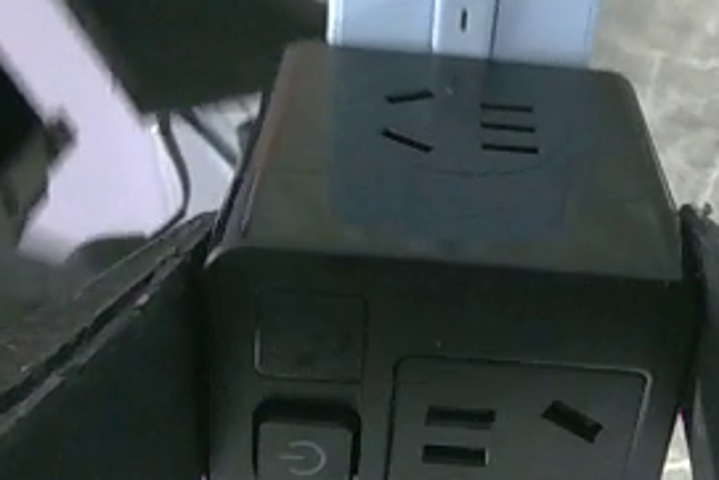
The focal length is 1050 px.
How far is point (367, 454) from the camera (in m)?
0.128
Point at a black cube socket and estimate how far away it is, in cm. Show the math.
Position in the image: (452, 306)
Edge pixels: (210, 312), (694, 348)
Apparent span = sqrt((694 - 210)**2 + (348 - 312)**2) = 485 px
Real span ~ 5.7 cm
Depth = focal length * real span / apparent span = 1050 * 5.7 / 485 = 12.3 cm
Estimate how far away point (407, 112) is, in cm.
14.8
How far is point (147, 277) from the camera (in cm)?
11.7
